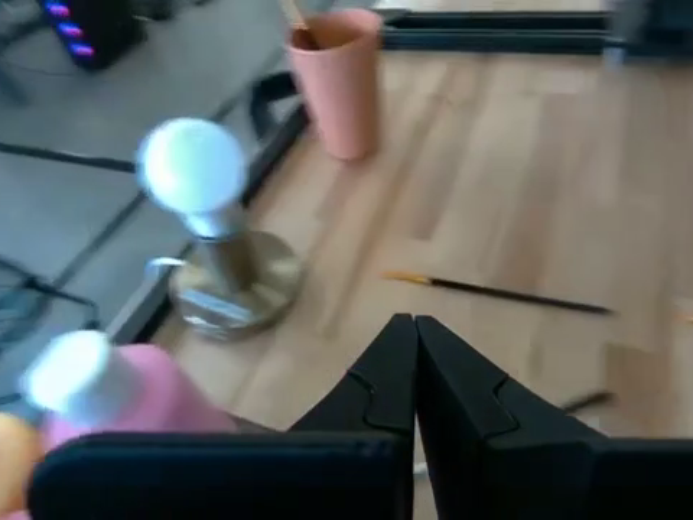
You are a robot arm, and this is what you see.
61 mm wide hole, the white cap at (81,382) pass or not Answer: yes
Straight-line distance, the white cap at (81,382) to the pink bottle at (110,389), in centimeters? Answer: 1.1
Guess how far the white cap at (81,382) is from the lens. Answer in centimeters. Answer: 14.9
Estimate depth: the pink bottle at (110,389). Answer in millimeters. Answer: 158
